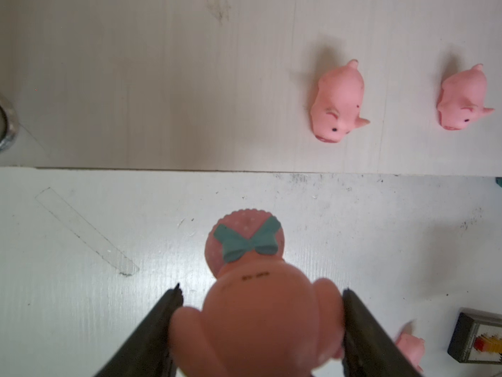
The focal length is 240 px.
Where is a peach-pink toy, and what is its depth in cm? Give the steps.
Position in the image: (462, 108)
Edges: (455, 74), (469, 123)
Apparent size = √((469 - 455)² + (123 - 74)²) = 51 px
Real size ≈ 4.0 cm
Depth = focal length · real size / apparent size = 240 · 4.0 / 51 = 18.8 cm
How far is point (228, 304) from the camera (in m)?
0.071
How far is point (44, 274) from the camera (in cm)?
17.8
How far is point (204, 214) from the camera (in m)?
0.216
